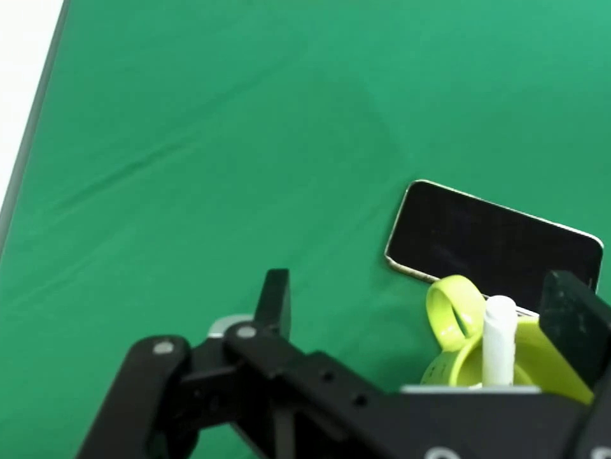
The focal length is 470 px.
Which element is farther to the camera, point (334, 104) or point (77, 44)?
point (77, 44)

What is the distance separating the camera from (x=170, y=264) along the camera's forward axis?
0.351 metres

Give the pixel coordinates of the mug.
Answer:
(541,357)

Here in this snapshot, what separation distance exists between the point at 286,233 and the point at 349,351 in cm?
9.9

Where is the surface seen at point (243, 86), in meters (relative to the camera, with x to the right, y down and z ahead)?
(-0.053, -0.123, 0.407)

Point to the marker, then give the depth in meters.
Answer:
(499, 345), 0.202 meters

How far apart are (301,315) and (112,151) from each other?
8.14 inches

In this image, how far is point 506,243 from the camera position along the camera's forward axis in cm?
33.5

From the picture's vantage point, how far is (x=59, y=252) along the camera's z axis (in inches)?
14.22

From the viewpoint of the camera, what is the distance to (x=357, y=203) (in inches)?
14.16

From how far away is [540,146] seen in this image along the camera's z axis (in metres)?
0.368

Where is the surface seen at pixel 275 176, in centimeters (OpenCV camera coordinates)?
(-2.4, -4.2, 37.2)

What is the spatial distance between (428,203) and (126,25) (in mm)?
321

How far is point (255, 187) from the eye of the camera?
14.58 inches

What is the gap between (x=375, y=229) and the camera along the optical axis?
0.351 metres

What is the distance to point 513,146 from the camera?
1.213 ft

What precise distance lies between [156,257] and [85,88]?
176mm

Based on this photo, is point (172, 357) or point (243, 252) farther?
point (243, 252)

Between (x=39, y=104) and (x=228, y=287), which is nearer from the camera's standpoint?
(x=228, y=287)
